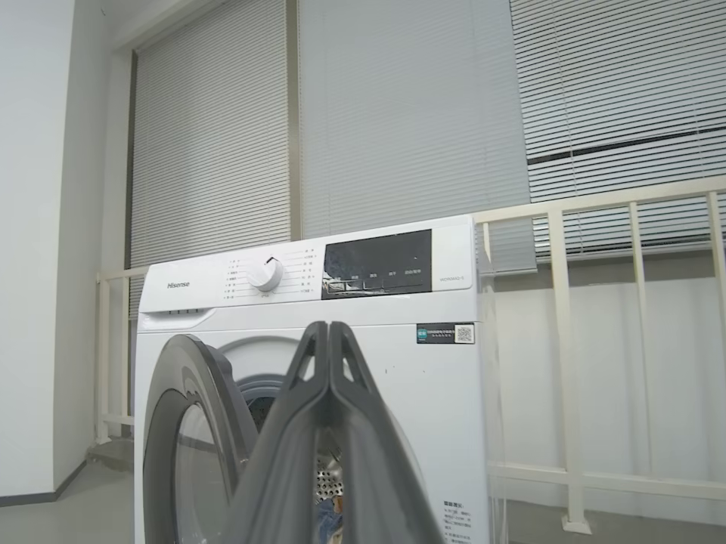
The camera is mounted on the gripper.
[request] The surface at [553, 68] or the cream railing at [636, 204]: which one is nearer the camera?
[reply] The cream railing at [636, 204].
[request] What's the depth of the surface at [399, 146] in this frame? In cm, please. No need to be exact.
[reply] 136 cm.
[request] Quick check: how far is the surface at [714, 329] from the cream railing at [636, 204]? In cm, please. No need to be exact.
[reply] 37 cm.
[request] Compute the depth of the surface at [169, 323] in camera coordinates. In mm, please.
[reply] 641 mm.
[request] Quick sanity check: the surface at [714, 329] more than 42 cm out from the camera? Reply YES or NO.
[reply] YES.
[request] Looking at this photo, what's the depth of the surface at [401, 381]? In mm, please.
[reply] 450 mm.
